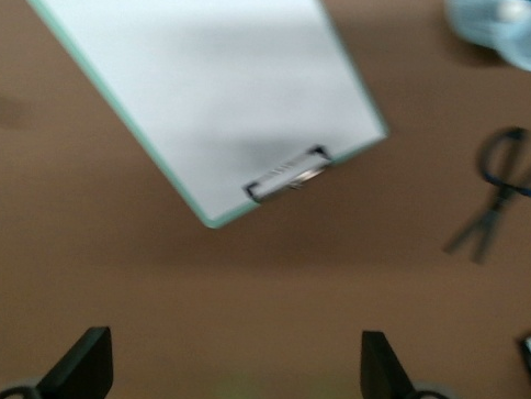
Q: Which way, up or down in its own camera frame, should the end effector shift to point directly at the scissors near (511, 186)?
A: up
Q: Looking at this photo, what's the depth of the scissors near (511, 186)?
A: approximately 45.4 centimetres
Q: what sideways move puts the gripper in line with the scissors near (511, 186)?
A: 27.6 centimetres to the right
